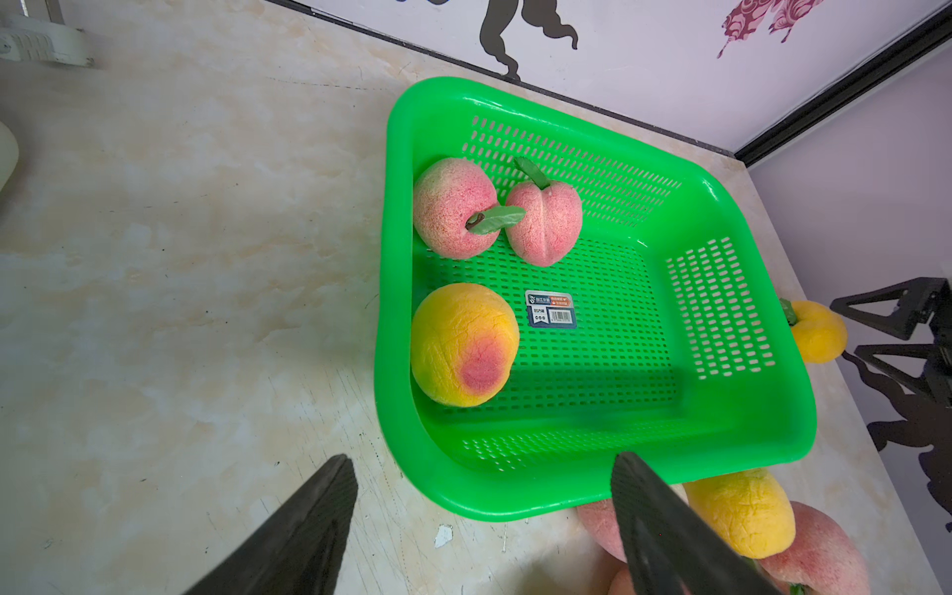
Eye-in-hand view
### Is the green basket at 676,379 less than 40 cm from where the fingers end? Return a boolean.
true

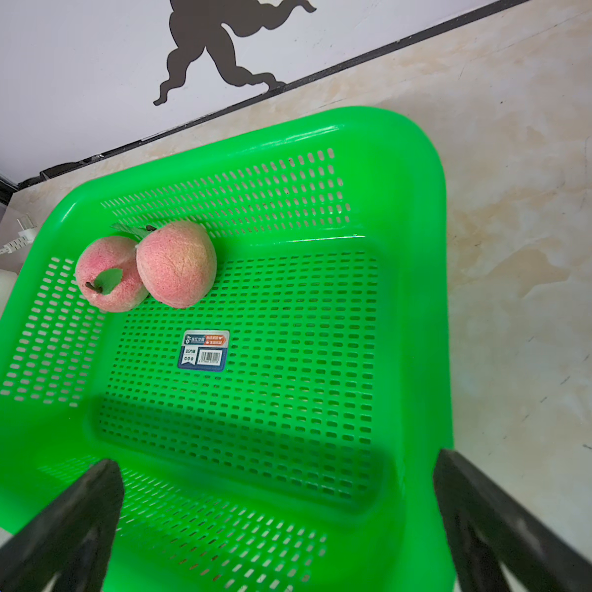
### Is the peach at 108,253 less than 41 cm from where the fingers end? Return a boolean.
true

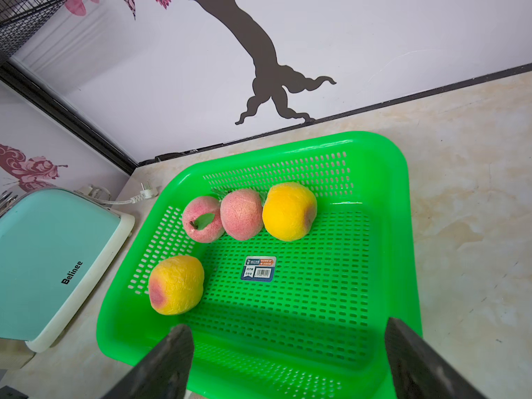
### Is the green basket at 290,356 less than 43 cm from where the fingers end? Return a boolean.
true

